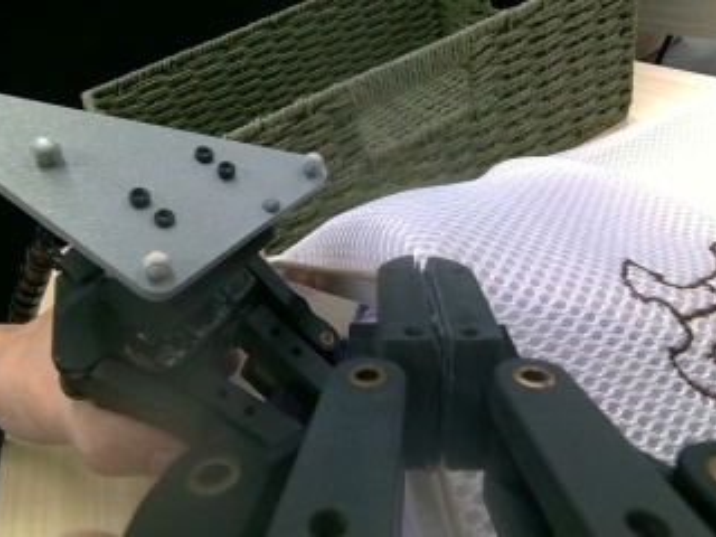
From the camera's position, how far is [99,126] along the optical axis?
11.3 cm

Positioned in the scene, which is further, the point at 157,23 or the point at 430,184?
the point at 157,23

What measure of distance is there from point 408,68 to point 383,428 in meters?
0.26

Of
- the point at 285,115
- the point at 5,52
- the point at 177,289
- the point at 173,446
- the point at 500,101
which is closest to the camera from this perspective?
the point at 177,289

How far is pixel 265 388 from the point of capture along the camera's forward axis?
18.6 cm

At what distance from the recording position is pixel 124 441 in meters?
0.15

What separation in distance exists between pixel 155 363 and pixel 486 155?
0.27 metres

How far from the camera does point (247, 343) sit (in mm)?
171

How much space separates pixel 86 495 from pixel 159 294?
8.94 inches

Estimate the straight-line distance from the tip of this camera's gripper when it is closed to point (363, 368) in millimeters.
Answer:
40

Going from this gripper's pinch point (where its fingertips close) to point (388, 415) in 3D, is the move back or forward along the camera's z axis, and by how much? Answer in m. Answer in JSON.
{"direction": "back", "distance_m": 0.048}

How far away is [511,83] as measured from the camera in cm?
32.2

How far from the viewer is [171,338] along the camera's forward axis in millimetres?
147

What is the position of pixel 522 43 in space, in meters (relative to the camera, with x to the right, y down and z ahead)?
(0.107, -0.147, 0.311)

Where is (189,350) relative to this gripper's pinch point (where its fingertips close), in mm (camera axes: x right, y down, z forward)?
(-64, 16, 36)

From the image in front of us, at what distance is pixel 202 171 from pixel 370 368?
0.232 feet

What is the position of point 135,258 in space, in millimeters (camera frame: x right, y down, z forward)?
(-46, -2, 102)

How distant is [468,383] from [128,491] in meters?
0.25

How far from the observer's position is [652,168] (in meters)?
0.32

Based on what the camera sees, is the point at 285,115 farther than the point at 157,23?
No

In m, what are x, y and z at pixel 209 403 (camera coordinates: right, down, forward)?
(-0.045, 0.041, 0.149)

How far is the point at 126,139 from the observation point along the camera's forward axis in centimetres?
11.4

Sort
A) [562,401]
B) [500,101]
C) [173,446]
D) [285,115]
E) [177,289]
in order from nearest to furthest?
[562,401] → [177,289] → [173,446] → [285,115] → [500,101]

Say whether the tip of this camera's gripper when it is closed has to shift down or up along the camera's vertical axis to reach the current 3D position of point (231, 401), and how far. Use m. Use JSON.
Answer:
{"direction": "down", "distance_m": 0.033}

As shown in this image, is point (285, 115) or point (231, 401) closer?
point (231, 401)

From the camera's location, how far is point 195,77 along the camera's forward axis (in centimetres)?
46.9

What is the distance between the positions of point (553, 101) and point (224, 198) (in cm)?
30.4
